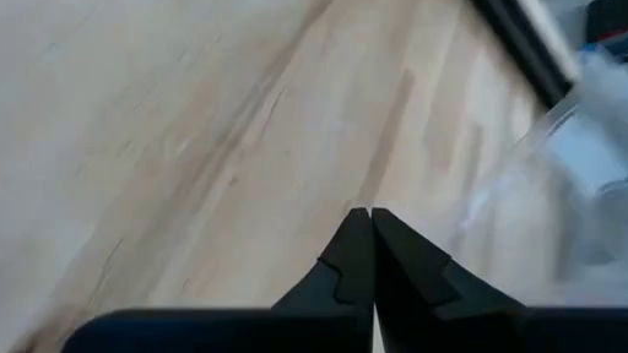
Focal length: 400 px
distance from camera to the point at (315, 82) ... 27.3cm.
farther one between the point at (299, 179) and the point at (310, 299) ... The point at (299, 179).
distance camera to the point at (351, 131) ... 28.7cm.
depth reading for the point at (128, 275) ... 18.2cm.
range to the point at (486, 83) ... 43.0cm.
